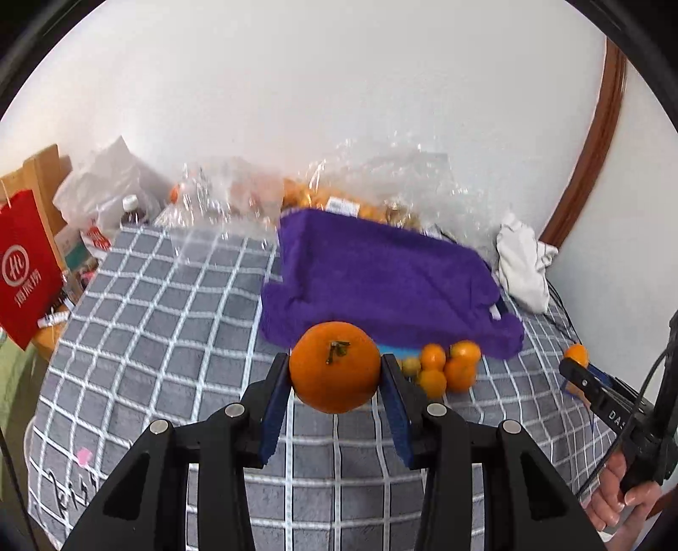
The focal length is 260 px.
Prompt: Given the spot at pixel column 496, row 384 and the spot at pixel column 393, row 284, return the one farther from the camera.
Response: spot at pixel column 393, row 284

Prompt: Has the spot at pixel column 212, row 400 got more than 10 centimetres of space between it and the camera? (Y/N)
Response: Y

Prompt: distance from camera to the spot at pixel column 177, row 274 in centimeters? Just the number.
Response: 28.6

